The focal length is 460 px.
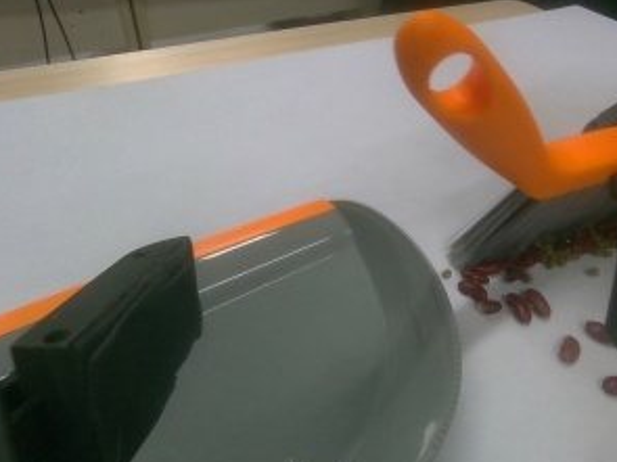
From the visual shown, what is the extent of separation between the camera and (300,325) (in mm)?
198

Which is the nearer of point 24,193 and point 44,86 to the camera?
point 24,193

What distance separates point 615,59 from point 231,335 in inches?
19.39

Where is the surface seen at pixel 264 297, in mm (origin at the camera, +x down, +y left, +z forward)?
(30, 19, 208)

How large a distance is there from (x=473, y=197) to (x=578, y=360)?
0.113 metres

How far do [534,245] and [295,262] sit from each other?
0.414ft

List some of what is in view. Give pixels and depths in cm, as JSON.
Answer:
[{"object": "dustpan", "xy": [333, 341], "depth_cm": 19.3}, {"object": "table among red kidney beans", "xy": [511, 299], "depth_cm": 21.0}]

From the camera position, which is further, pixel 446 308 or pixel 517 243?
pixel 517 243

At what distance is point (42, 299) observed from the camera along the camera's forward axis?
20.5 cm

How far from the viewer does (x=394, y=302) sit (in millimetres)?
201

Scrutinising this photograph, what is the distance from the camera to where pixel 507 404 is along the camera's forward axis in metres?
0.175

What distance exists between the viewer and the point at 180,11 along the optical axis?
4.530 feet

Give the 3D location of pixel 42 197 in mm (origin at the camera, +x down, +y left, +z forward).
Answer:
(-18, 140, 256)

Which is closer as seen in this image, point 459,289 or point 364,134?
point 459,289

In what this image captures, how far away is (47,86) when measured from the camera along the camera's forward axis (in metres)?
0.378

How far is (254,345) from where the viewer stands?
19.1 cm

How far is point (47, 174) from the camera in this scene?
0.269 metres

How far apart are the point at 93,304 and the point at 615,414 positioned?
0.647 ft
